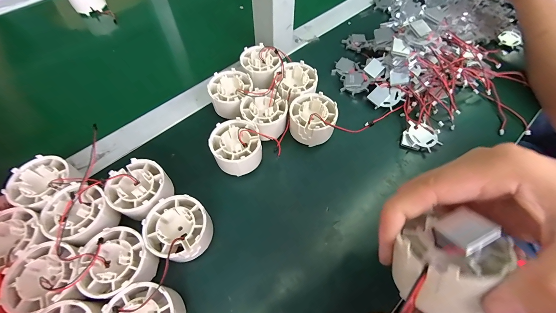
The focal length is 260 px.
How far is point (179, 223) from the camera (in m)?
0.209
